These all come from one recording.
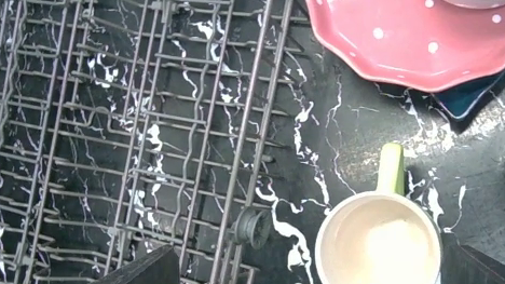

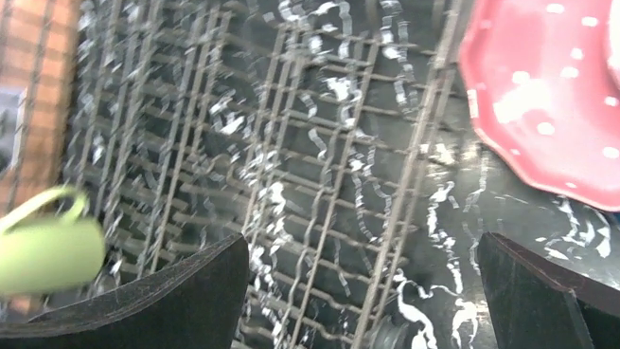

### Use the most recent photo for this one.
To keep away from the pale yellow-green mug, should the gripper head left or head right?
right

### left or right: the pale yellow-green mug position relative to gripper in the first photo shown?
right

